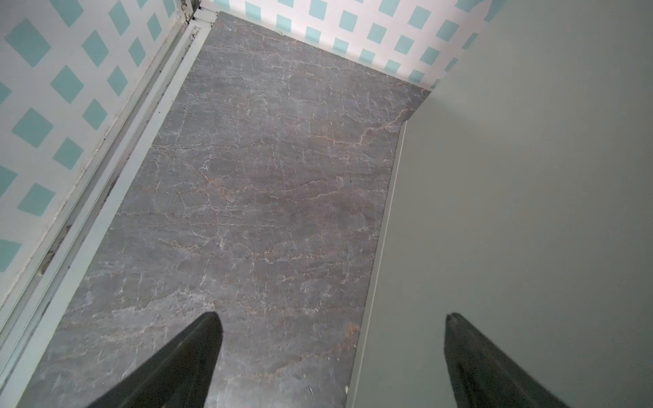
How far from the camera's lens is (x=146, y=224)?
0.272 metres

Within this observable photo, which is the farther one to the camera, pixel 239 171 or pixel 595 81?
pixel 239 171

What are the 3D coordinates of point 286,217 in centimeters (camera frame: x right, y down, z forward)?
(-6.1, 2.6, 31.9)

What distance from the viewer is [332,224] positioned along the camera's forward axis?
333 mm

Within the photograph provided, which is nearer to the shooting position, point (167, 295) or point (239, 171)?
point (167, 295)

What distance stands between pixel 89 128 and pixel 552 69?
0.506 metres

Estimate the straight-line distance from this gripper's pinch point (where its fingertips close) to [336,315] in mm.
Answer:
220

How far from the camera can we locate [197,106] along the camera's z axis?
0.339 metres

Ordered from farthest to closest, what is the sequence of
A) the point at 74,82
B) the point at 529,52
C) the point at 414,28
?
the point at 414,28 → the point at 74,82 → the point at 529,52

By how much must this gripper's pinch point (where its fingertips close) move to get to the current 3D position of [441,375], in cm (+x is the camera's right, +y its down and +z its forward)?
(8.1, 7.0, 7.1)

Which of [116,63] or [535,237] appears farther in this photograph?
[116,63]

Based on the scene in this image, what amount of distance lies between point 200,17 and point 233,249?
406mm

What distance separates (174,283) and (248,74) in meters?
0.311

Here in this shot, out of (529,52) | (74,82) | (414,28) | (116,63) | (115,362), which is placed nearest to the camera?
(529,52)

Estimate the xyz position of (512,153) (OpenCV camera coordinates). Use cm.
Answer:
(13.3, -3.0, 16.7)

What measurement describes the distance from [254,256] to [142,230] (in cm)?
13.2

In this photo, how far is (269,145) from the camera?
34.9 cm

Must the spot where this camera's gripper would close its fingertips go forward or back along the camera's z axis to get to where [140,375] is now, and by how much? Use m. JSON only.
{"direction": "back", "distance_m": 0.031}

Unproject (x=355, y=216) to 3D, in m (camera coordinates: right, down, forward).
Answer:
(0.037, 0.028, 0.348)

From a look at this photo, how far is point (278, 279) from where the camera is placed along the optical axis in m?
0.289

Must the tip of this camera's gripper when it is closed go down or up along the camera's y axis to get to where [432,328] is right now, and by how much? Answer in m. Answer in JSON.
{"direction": "down", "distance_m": 0.050}

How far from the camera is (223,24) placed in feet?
1.321

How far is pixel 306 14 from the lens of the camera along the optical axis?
1.435 feet

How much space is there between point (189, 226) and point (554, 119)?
0.355 metres

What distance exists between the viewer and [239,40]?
40.3cm

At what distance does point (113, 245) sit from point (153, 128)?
15.0 cm

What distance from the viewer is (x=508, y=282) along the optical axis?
139 mm
